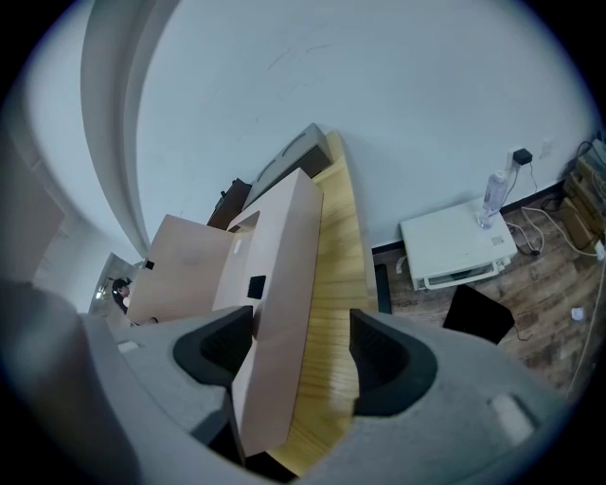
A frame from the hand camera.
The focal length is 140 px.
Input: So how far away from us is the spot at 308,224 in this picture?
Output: 166 mm.
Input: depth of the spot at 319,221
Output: 185 mm.
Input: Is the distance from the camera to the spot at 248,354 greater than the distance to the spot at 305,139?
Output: Nope.
